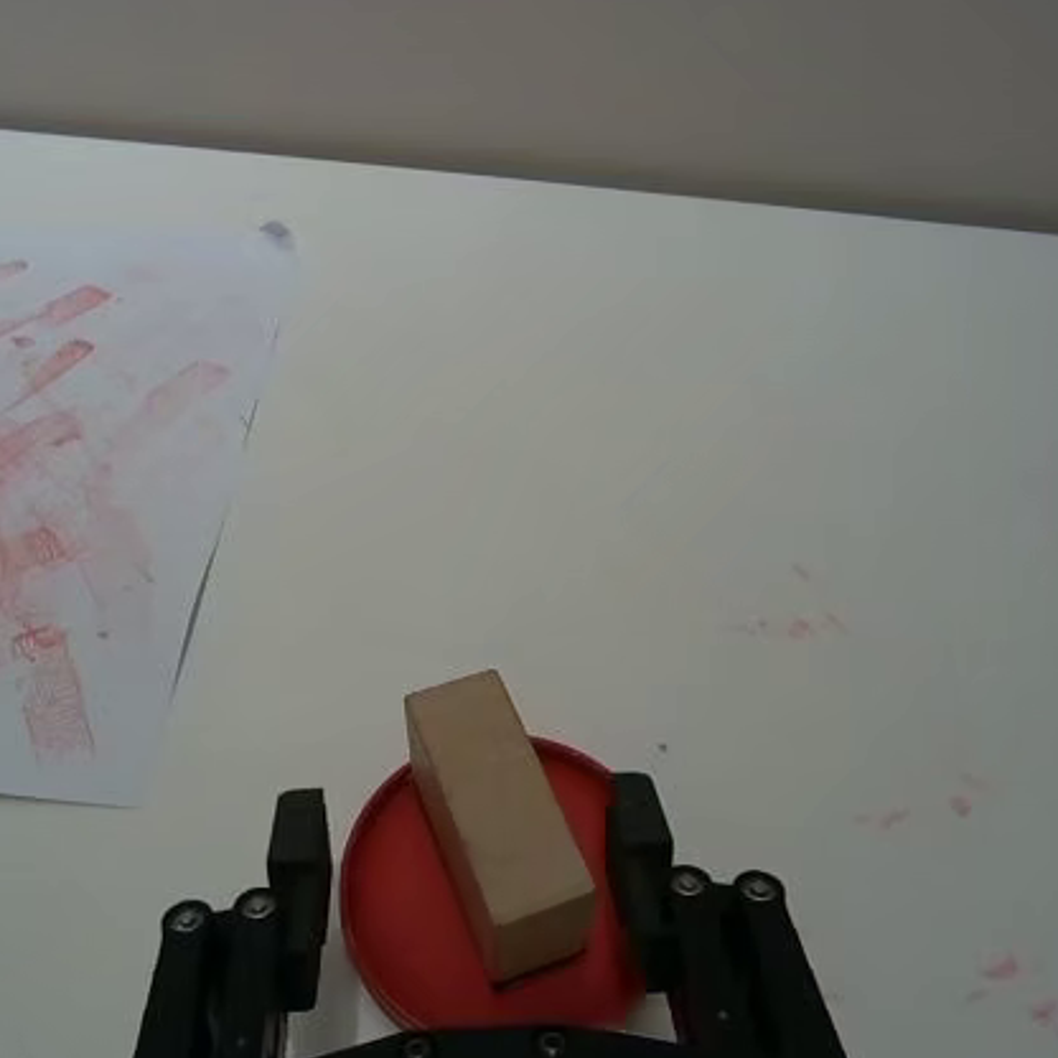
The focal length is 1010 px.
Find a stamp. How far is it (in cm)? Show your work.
Position in the image: (497, 804)
Opposite edges: (446, 683), (554, 965)
Apparent span = sqrt((554 - 446)**2 + (965 - 683)**2) = 302 px
Actual span ~ 5.1 cm
Depth = focal length * actual span / apparent span = 1010 * 5.1 / 302 = 17.1 cm
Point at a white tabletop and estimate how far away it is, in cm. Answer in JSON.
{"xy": [853, 459], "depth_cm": 27.0}
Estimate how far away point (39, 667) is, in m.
0.23
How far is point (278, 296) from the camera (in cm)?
30.8
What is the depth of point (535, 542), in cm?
25.6
